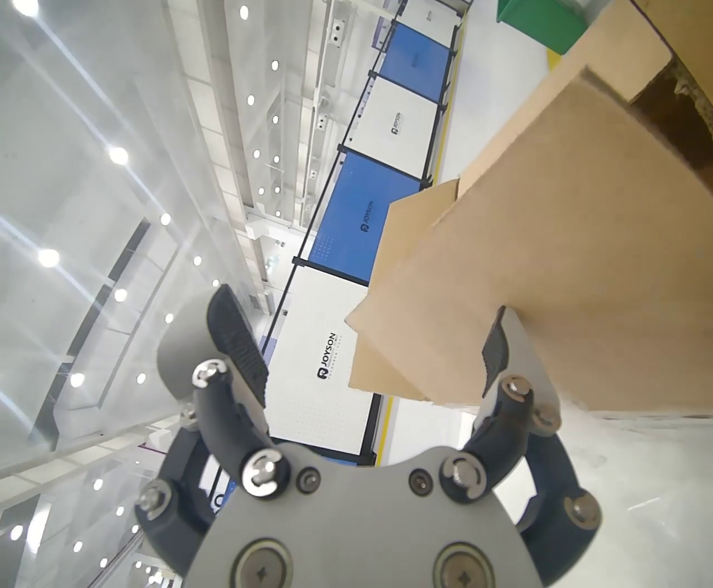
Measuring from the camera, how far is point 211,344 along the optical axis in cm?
8.1

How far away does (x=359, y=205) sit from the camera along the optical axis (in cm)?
279.6

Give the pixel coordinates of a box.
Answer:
[557, 251]

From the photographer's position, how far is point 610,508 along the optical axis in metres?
0.214

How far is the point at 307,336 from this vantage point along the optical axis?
2.344m

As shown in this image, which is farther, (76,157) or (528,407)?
(76,157)

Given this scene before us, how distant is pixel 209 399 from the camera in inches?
2.75

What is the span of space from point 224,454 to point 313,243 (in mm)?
2603

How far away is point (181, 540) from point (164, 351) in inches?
1.91

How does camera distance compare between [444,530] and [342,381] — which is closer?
[444,530]

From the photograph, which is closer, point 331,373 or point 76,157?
point 331,373

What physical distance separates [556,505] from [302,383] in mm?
2349

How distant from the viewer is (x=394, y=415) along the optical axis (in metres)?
2.132

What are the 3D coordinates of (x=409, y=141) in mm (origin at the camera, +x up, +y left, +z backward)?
(1827, -548, -3151)

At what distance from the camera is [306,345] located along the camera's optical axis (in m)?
2.322

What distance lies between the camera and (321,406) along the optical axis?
222.1cm

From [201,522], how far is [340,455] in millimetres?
2465

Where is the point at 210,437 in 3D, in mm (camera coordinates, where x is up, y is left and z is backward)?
(-36, 38, -64)
